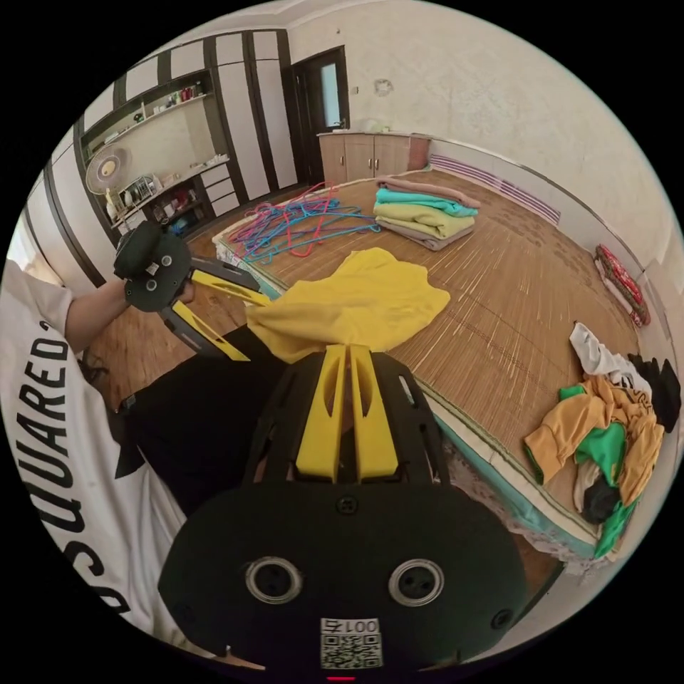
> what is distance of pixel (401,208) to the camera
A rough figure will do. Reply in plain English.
Roughly 49 centimeters from the viewpoint.
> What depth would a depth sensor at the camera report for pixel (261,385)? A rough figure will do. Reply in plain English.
Around 25 centimeters.
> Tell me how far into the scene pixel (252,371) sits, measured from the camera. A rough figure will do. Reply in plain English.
Looks like 26 centimeters.
